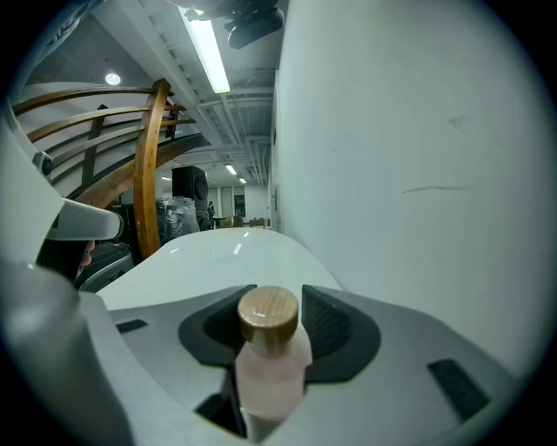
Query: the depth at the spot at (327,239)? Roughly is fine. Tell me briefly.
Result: Close to 22 cm.
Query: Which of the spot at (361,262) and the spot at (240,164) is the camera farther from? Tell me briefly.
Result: the spot at (240,164)
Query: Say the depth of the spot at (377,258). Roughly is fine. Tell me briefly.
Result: 11 cm or so.
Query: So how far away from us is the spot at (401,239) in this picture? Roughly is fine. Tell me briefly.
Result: Maybe 8 cm.
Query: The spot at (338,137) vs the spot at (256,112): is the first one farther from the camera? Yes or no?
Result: no
